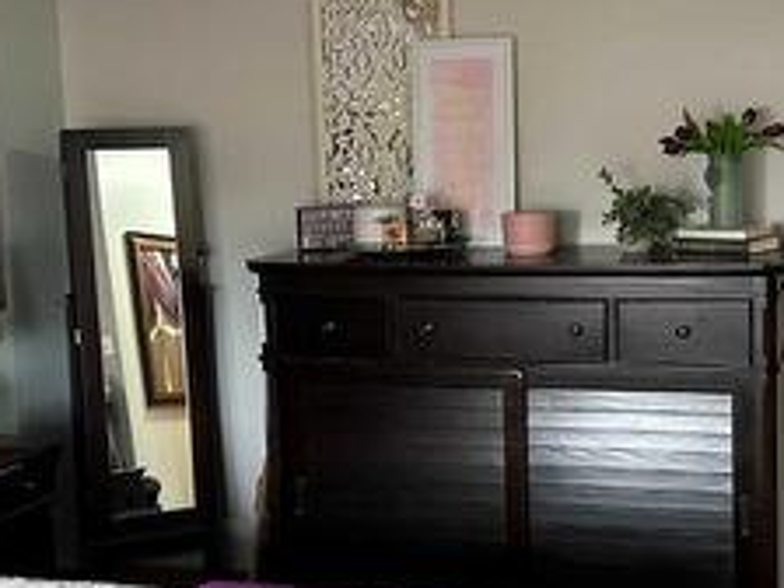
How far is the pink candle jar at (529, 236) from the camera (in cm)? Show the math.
Edges: (502, 233), (557, 233)
True size ≈ 14.2 cm
Size in the image = 557 − 502 = 55 px
Focal length ≈ 1340 px
Depth = focal length × true size / size in the image = 1340 × 14.2 / 55 = 346.0 cm
